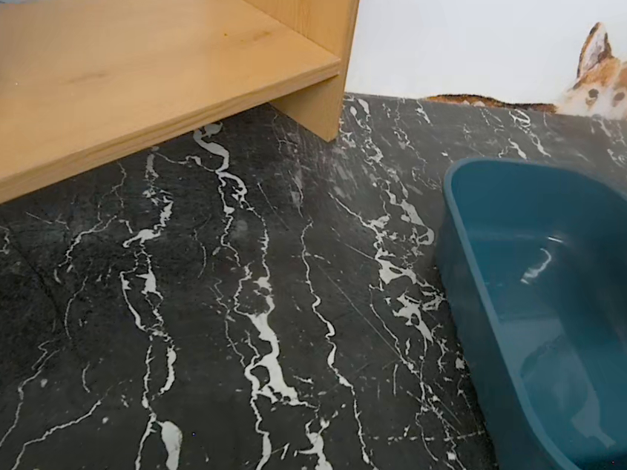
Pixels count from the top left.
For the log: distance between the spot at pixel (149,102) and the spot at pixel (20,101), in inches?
2.4
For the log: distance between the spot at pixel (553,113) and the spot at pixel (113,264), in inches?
20.0
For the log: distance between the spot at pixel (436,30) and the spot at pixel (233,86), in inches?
11.2
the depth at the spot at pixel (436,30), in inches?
21.2
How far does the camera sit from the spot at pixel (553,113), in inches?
22.9
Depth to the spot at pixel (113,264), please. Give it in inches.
13.2
